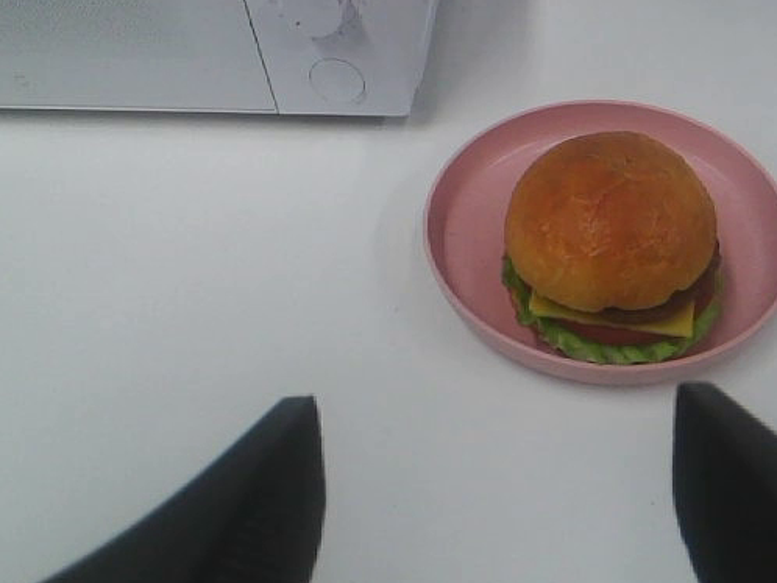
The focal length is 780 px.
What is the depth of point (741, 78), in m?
0.573
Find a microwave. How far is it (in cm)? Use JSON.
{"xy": [273, 3], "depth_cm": 46.9}
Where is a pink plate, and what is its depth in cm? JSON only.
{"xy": [471, 194], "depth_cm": 48.4}
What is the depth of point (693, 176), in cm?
38.0
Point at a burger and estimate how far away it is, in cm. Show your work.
Pixel: (609, 272)
Opposite edges: (612, 131), (612, 363)
Size in pixels = 363 − 131 = 232 px
Actual size ≈ 11.4 cm
Depth = focal length × actual size / size in pixels = 780 × 11.4 / 232 = 38.3 cm
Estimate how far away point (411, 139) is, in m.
0.537
